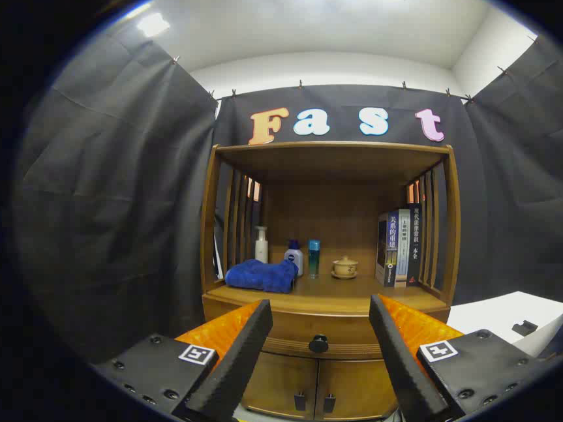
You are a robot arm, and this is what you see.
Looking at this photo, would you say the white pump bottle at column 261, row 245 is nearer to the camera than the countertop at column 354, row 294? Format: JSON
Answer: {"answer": false}
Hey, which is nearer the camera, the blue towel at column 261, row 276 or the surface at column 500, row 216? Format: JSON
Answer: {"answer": "blue towel at column 261, row 276"}
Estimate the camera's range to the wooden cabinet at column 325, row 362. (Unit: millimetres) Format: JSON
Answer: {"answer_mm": 338}
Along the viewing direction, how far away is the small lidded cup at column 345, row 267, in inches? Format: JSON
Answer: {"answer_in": 25.8}
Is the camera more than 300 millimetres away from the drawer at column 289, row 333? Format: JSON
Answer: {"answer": true}
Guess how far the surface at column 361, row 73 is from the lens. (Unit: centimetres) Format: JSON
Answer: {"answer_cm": 130.7}
